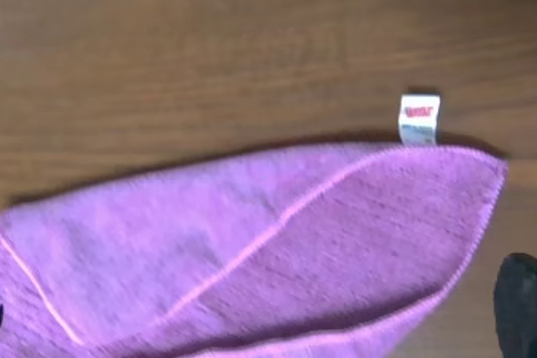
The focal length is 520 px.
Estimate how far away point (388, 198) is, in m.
0.29
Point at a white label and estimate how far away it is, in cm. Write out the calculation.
Pixel: (421, 104)
Edge pixels: (419, 94), (419, 143)
Span in pixels = 143 - 94 = 49 px
Real span ≈ 2.9 cm
Depth = focal length · real span / span in pixels = 520 · 2.9 / 49 = 30.8 cm
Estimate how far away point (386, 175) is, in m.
0.30
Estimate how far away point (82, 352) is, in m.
0.33
